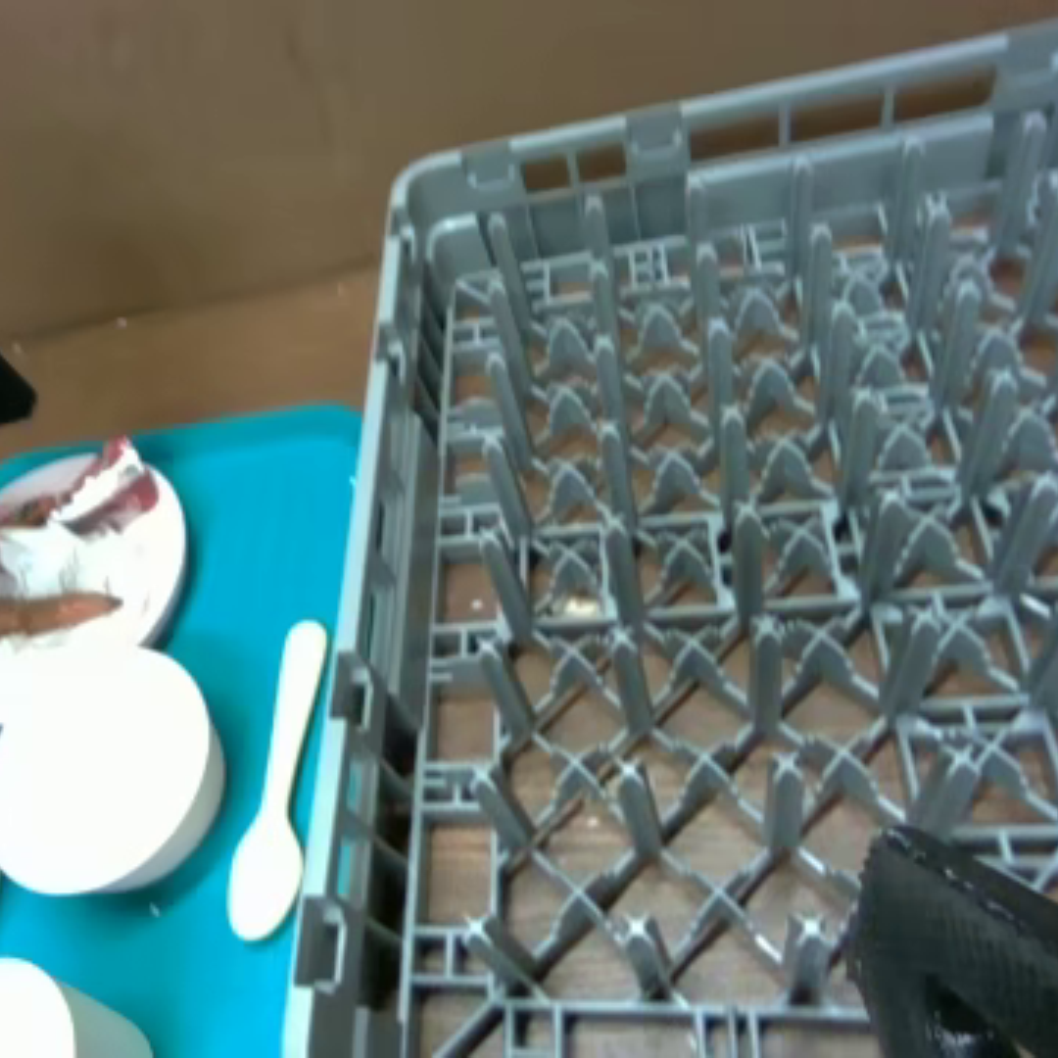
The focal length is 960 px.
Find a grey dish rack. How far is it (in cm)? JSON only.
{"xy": [712, 659], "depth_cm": 41.8}
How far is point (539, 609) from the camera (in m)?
0.473
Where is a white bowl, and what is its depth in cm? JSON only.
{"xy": [104, 768], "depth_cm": 47.3}
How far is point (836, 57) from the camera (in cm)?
54.6
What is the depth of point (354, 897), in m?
0.365
